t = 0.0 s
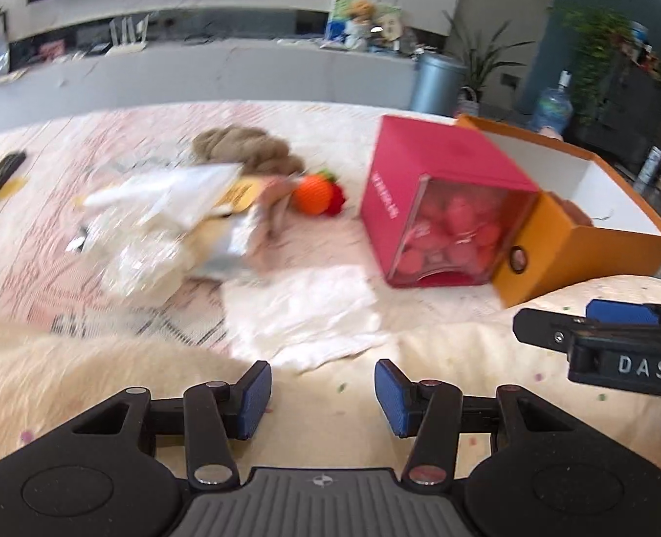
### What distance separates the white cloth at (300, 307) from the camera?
25.7 centimeters

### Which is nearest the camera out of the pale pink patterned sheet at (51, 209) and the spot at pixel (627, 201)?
The pale pink patterned sheet at (51, 209)

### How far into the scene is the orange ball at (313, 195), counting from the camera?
35.8 centimeters

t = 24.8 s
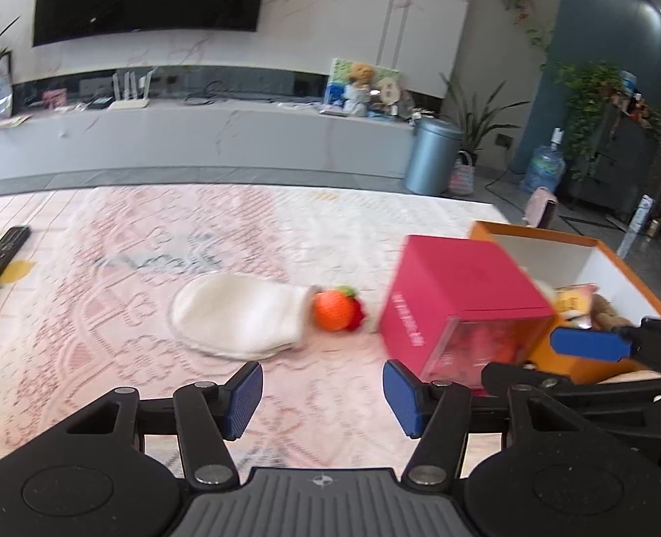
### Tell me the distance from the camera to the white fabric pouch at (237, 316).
36.2 centimeters

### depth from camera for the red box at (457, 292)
27.4 centimeters

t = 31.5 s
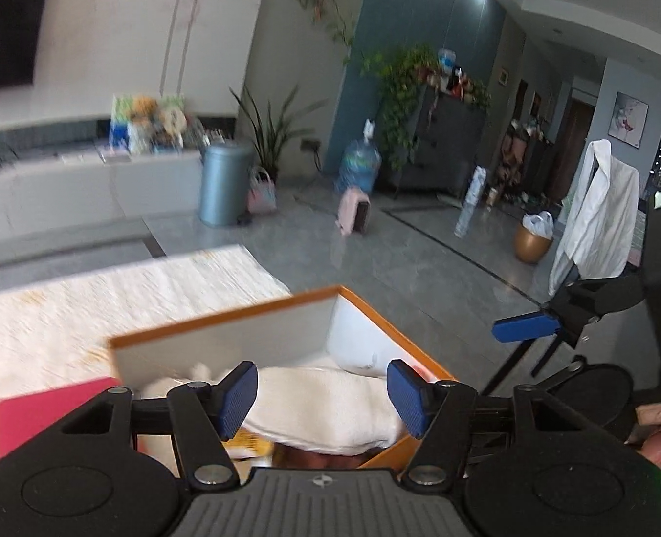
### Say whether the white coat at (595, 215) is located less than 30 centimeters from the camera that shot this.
No

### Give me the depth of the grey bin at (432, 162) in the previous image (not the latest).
172.5 centimeters

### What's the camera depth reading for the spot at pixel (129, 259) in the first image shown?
22.9 centimeters

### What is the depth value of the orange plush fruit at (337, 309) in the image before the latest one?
36.1 centimeters

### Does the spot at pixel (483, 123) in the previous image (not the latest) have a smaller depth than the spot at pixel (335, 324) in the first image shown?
No

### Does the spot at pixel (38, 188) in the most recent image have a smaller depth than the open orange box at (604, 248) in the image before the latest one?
No

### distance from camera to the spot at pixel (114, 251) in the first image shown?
24.1 centimeters

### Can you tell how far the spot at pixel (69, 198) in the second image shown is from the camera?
49.8 centimeters

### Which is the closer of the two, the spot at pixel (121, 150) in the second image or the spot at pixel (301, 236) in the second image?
The spot at pixel (301, 236) in the second image

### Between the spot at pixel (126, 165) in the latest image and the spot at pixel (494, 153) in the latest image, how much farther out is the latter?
240.4 centimeters

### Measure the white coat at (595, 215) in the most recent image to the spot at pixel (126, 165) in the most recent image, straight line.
171.0 centimeters

